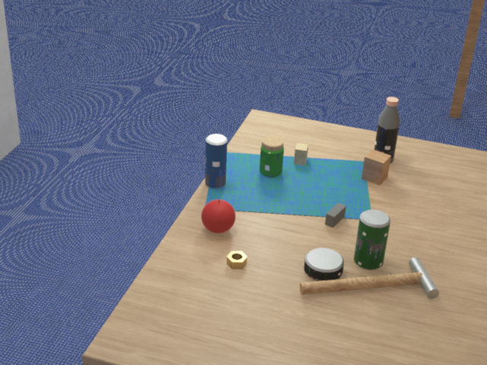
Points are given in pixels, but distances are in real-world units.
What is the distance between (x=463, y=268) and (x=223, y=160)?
2.050 feet

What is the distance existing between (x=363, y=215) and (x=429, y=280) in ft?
0.644

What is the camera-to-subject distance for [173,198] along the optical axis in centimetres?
323.1

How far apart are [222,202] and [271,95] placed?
2.317 metres

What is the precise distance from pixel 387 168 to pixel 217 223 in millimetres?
522

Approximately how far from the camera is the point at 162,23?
487.5 cm

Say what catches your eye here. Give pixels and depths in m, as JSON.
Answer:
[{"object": "block", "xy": [335, 215], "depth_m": 1.873}, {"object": "can", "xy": [371, 239], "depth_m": 1.709}]

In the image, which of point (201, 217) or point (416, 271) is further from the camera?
point (201, 217)

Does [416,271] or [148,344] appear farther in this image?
[416,271]

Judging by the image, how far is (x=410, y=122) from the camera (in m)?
3.891

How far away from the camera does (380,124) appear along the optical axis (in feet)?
6.893

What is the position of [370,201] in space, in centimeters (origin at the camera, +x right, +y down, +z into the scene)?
(31.8, 4.7, 199.3)

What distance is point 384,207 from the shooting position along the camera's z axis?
197.2cm

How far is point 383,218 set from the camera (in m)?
1.713

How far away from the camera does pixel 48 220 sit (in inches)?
120.59

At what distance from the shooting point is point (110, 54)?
14.562 ft

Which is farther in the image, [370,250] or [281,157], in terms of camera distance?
[281,157]

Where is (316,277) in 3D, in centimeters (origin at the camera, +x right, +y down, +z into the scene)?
(15.6, 20.4, 170.6)
